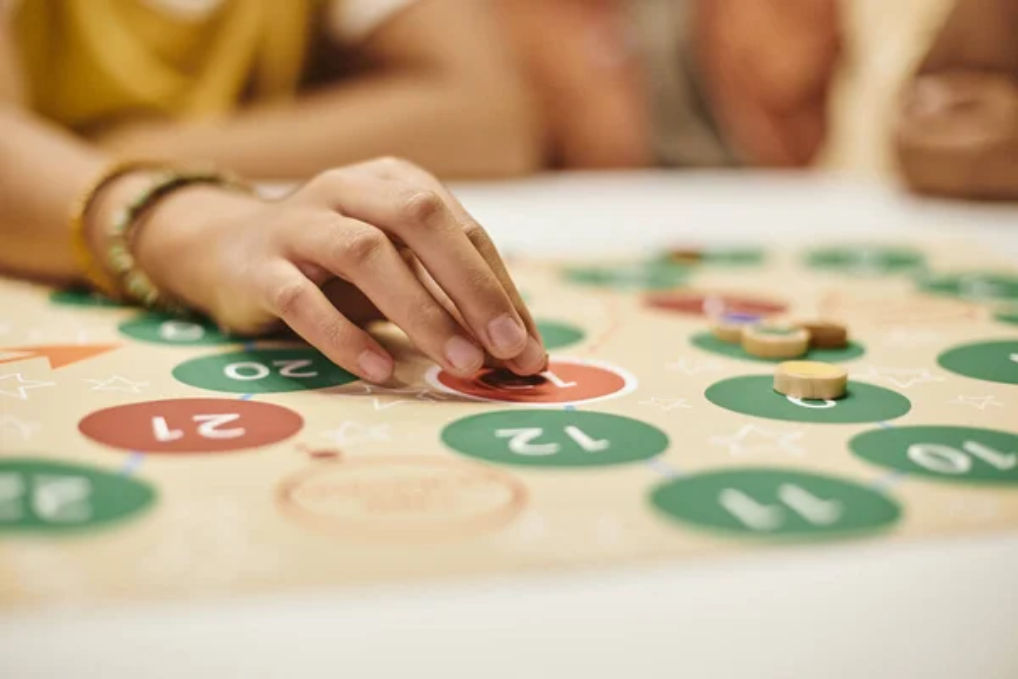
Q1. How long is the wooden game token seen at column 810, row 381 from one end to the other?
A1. 27 mm.

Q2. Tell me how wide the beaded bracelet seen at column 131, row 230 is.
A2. 61 mm.

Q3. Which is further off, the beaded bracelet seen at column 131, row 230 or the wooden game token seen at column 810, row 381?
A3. The beaded bracelet.

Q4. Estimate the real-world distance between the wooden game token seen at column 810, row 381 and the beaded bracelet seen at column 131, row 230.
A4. 318 mm.

